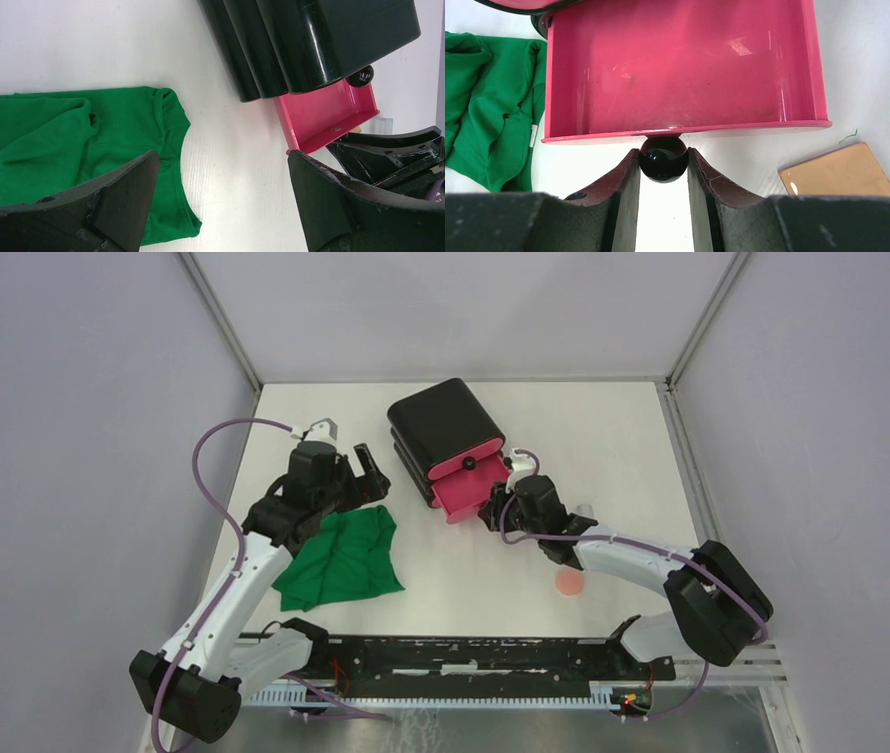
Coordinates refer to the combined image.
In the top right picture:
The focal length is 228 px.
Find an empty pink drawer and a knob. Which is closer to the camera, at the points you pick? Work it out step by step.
Empty pink drawer: at (681, 68), depth ≈ 16.4 cm
Knob: at (663, 156), depth ≈ 13.0 cm
Comparison: 13.0 < 16.4
Answer: knob
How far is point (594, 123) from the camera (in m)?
0.179
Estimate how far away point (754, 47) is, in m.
0.149
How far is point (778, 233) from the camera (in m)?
0.037
